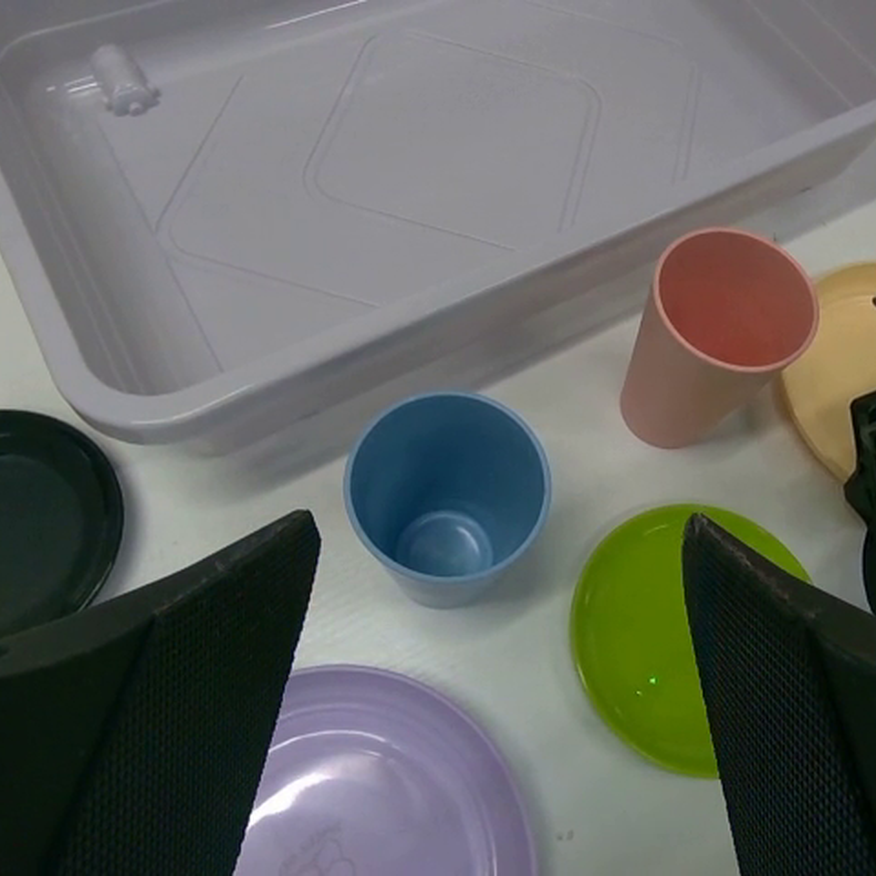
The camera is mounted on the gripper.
Question: With x increasing rightward, is the step dx from the image centre to the green plate located at (x=630, y=634) positive?
Answer: yes

Question: In photo terms, if a rope tied to the green plate located at (x=630, y=634) is pulled rightwards, does the green plate located at (x=630, y=634) move away from the centre or toward the centre?
Answer: away from the centre

Question: If the left and right halves of the photo were swapped, would the part of the black plate located at (x=31, y=493) end up in the right half?
Answer: yes

